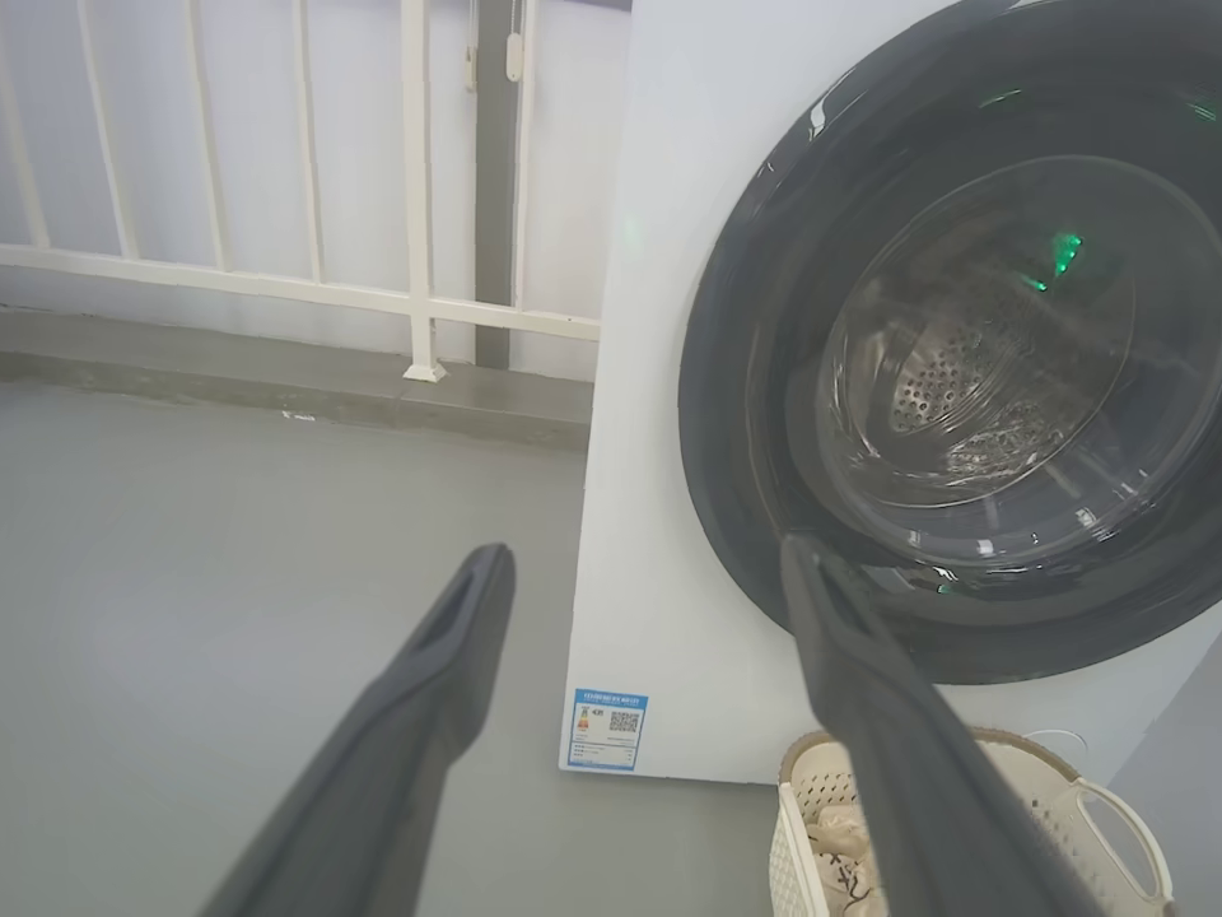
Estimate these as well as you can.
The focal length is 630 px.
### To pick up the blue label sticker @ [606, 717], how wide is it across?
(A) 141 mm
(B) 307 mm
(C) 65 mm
(C) 65 mm

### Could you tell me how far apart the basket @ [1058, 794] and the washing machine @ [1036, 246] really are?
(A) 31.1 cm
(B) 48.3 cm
(B) 48.3 cm

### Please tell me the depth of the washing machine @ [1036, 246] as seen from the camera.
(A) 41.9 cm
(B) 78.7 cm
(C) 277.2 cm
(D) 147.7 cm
(A) 41.9 cm

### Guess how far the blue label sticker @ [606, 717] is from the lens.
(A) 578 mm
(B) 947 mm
(A) 578 mm

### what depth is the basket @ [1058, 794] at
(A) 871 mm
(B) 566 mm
(B) 566 mm

